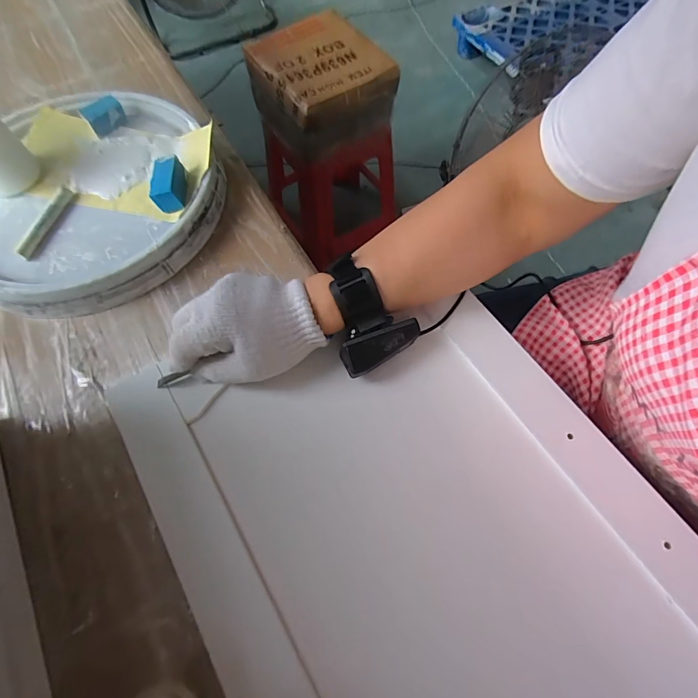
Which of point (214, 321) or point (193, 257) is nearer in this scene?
point (214, 321)

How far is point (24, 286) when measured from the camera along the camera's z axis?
1.214 ft

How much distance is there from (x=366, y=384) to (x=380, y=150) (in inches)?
36.62

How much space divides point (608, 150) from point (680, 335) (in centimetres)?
11.2

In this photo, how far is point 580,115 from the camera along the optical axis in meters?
0.237

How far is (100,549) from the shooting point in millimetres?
307

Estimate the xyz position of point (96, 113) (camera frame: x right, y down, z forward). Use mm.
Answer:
(-288, -269, 449)

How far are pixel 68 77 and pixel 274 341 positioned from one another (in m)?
0.565

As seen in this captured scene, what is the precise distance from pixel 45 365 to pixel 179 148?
0.938 ft

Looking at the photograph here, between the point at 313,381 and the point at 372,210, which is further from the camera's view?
the point at 372,210

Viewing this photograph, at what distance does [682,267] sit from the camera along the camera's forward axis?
0.207 meters

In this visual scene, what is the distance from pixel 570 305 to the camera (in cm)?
43.1

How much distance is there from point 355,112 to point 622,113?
2.740ft

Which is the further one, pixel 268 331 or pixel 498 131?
pixel 498 131

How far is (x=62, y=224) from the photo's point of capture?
1.361 ft

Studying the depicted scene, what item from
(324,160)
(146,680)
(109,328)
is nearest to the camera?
(146,680)

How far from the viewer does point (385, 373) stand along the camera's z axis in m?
0.361

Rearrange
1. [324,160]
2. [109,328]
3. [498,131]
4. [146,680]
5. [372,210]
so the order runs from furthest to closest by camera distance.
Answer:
1. [372,210]
2. [498,131]
3. [324,160]
4. [109,328]
5. [146,680]

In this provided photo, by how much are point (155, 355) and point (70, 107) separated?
0.352 meters

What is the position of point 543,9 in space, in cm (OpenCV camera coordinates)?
(85.0, -148.4, 172.0)

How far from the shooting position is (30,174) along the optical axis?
42.7 cm

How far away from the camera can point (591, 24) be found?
171.0cm

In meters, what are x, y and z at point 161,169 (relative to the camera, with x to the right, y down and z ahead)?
(-0.194, -0.186, 0.408)
